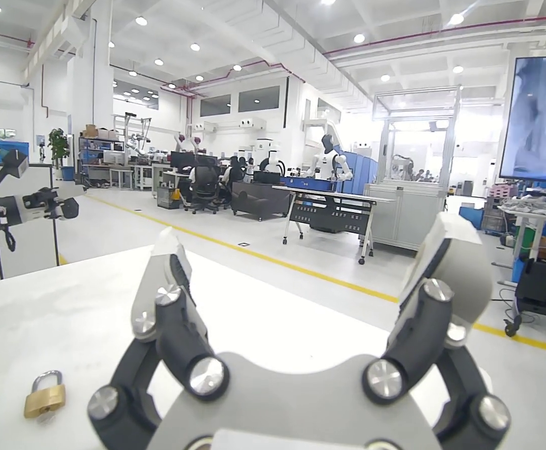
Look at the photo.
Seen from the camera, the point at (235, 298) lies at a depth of 0.60 m.
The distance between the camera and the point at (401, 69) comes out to 5.38 m.
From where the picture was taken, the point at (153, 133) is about 6.54 m away.
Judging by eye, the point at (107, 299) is 0.56 m from the camera.
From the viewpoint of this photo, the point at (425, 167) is 2.96 m away.
